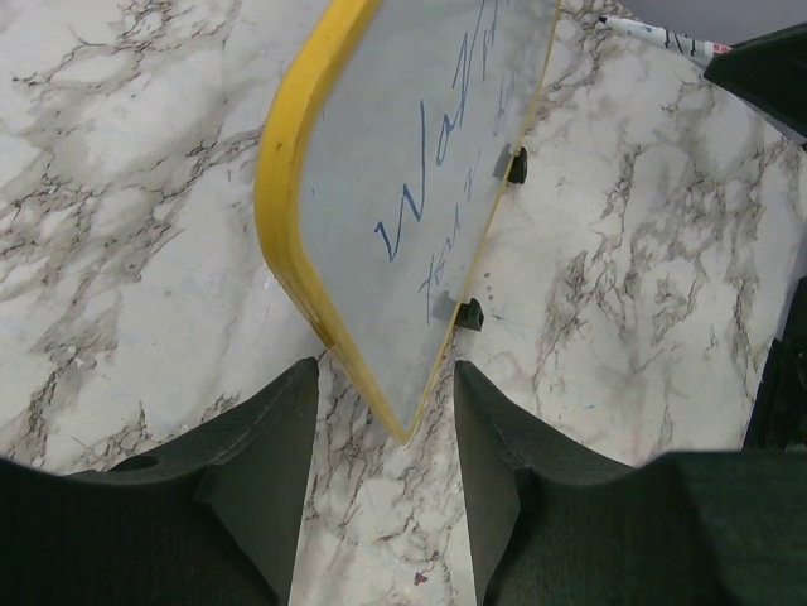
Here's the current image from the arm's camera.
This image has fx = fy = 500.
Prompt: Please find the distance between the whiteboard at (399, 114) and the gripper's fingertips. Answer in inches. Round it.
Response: 3in

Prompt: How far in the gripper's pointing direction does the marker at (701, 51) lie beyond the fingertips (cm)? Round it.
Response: 20cm

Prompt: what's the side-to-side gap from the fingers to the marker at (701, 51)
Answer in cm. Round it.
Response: 17cm to the right

